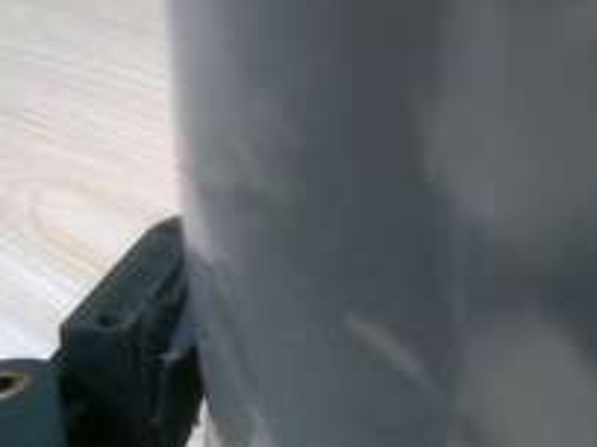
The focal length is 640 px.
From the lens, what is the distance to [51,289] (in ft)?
0.71

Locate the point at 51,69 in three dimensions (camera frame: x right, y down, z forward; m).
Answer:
(-0.138, -0.087, 0.373)

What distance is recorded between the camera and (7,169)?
11.06 inches

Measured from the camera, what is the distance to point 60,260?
0.23 metres

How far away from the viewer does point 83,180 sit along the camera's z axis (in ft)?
0.89

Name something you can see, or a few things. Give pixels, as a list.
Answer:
- pouch (477, 222)

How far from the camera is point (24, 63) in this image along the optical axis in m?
0.38

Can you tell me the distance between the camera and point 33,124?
0.32 meters

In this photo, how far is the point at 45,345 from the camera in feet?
0.64

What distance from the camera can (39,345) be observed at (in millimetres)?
195
